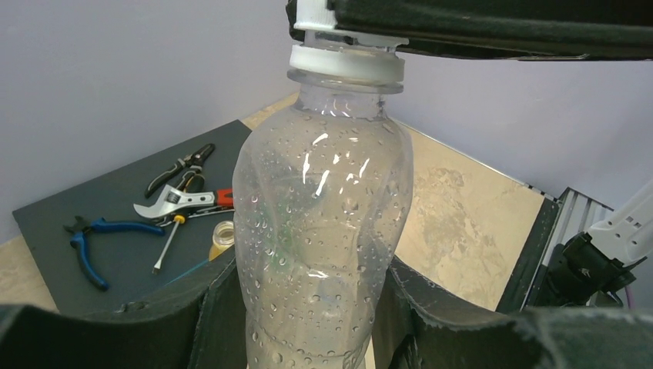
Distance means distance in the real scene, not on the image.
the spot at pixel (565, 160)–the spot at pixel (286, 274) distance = 86 centimetres
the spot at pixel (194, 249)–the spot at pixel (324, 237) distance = 51 centimetres
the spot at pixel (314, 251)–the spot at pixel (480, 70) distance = 82 centimetres
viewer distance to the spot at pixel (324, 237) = 8 centimetres
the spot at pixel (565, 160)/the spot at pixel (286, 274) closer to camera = the spot at pixel (286, 274)
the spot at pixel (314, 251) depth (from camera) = 8 centimetres
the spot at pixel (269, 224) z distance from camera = 9 centimetres
